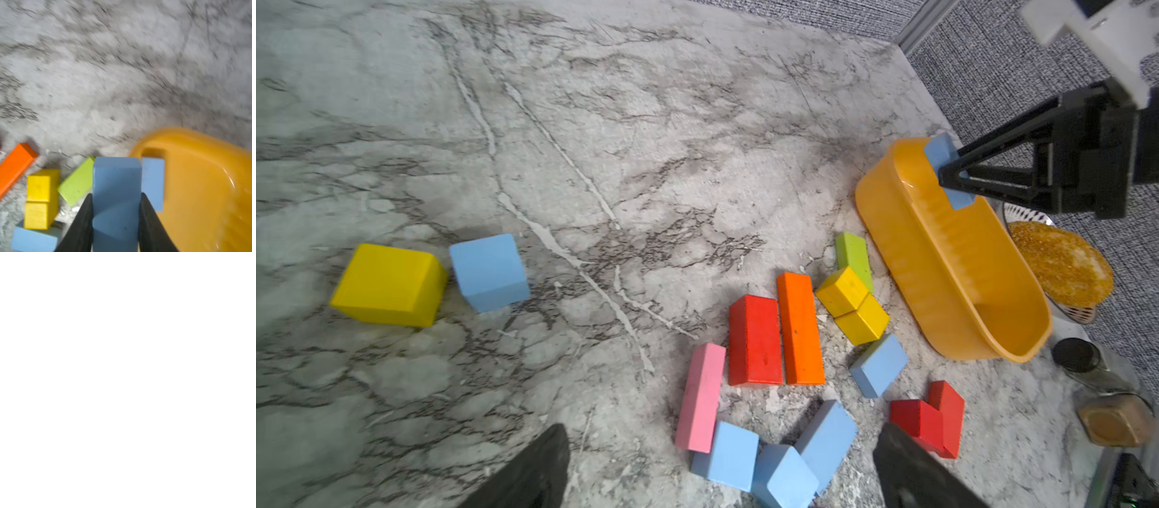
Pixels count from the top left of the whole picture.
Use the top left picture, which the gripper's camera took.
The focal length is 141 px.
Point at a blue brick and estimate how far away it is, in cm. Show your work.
Location: (116, 174)
Edge pixels: (92, 204), (139, 205)
Size in pixels = sqrt((139 - 92)^2 + (205 - 204)^2) = 47 px
Real size ≈ 2.8 cm
Distance from the camera = focal length * real size / size in pixels = 141 * 2.8 / 47 = 8.4 cm
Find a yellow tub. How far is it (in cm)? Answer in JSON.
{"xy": [247, 196], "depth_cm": 17.1}
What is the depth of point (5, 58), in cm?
22.3
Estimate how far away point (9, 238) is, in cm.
20.3
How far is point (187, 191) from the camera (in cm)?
19.2
